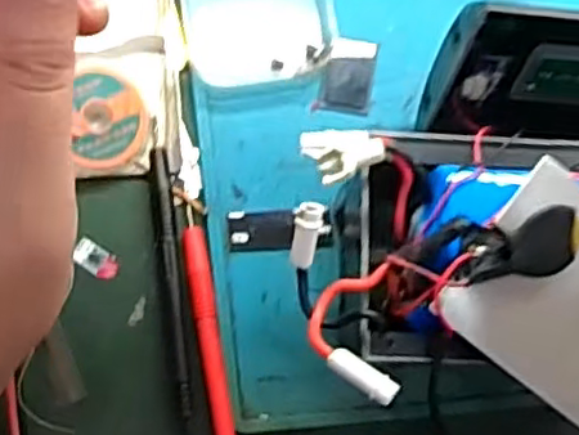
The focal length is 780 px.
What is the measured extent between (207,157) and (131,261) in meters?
0.055

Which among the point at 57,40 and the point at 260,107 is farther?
the point at 260,107

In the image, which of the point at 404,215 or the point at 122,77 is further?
the point at 122,77

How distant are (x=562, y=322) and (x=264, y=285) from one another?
0.369ft

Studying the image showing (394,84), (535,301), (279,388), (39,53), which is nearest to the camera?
(39,53)

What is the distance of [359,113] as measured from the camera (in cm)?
34.8

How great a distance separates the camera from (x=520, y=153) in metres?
0.287

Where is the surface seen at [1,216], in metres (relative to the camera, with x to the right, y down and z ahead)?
(-0.058, 0.000, 0.153)

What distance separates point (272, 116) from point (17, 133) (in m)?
0.197

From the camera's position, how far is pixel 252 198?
33.4 cm

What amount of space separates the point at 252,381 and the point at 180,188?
0.087 meters

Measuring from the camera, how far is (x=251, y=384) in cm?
31.6

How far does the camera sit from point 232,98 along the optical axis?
34.0cm

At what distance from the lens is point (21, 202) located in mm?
155

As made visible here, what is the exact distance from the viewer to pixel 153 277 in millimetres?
322

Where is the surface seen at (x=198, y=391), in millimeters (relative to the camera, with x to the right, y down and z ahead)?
(-36, 70, 308)

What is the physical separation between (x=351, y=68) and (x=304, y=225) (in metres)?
0.106

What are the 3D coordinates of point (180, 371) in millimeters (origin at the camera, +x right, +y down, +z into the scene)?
(-44, 62, 307)

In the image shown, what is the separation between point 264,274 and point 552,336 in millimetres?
111

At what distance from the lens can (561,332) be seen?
11.01 inches

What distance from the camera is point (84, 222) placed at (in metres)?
0.319

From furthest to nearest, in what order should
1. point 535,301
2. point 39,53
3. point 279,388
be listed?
1. point 279,388
2. point 535,301
3. point 39,53

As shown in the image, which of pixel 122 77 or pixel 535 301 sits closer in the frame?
pixel 535 301
